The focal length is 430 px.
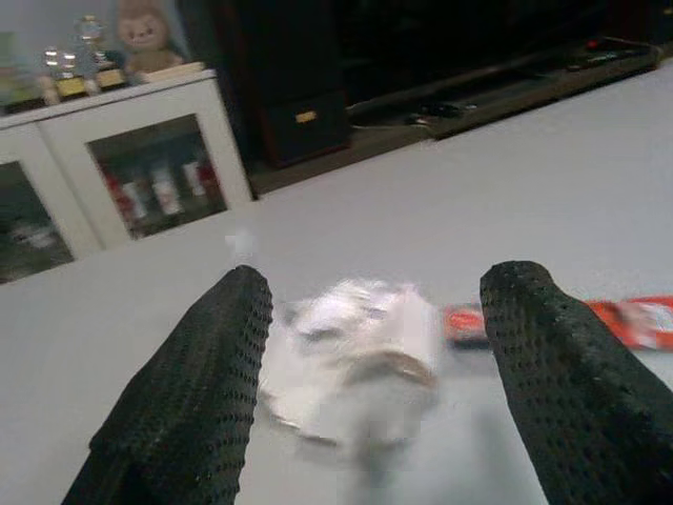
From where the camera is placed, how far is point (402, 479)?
216 millimetres

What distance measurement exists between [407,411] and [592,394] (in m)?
0.204

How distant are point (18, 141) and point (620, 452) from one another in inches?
43.61

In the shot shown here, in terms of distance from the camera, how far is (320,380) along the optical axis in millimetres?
288

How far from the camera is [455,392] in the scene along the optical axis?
25.8 centimetres

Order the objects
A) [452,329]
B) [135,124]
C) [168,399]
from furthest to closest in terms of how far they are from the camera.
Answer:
[135,124] > [452,329] > [168,399]

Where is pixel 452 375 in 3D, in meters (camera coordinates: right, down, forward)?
(0.069, 0.075, 0.272)

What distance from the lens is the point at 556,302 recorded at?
7.7 cm

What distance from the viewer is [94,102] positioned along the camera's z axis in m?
0.904

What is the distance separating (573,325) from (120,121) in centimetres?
105.5

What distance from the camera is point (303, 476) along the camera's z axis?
22.9 centimetres

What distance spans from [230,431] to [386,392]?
0.687 feet

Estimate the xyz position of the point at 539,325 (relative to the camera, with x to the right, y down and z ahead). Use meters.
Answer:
(0.035, 0.012, 0.075)

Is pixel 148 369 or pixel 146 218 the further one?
pixel 146 218

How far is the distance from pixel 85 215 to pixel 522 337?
1.083m

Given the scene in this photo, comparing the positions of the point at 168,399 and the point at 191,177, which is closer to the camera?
the point at 168,399

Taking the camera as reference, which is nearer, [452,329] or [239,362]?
[239,362]

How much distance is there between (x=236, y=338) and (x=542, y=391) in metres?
0.054

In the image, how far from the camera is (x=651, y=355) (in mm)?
254

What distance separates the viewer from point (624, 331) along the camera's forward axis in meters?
0.265

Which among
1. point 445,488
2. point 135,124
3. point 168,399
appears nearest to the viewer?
point 168,399

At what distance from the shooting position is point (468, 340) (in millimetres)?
291

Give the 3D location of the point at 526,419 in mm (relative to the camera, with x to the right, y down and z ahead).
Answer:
(35, 31, 83)
